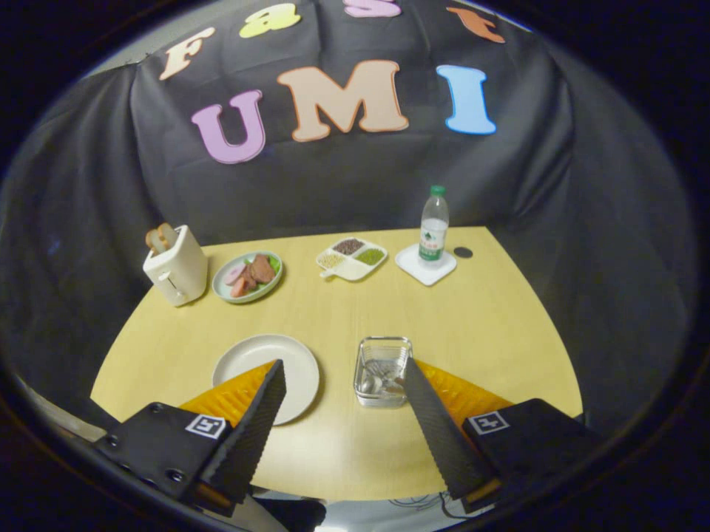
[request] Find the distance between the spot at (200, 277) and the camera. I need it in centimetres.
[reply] 59.9 centimeters
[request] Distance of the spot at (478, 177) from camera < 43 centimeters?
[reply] No
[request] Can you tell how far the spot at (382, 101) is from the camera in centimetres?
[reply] 53.9 centimeters
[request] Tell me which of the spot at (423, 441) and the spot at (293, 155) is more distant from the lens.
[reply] The spot at (293, 155)
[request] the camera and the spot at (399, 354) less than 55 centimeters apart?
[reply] Yes
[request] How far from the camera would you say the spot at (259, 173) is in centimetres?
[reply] 70.3 centimeters
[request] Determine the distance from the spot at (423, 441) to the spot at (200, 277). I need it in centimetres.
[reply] 70.4 centimeters
